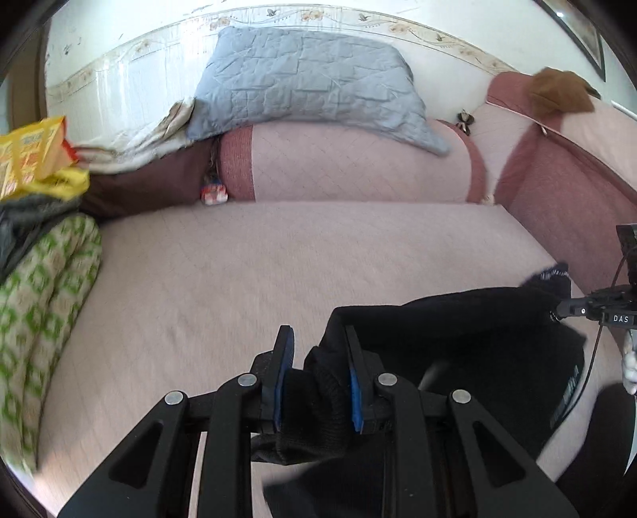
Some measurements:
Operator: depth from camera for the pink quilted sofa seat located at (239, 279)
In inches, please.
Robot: 13.6 inches
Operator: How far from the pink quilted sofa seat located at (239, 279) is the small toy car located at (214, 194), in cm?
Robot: 28.6 centimetres
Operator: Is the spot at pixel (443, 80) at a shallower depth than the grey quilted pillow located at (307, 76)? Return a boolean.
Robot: false
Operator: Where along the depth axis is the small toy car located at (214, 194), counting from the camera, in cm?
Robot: 52.1 centimetres
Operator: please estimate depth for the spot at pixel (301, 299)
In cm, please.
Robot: 32.8 centimetres
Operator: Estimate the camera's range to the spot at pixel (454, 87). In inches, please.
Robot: 24.2 inches
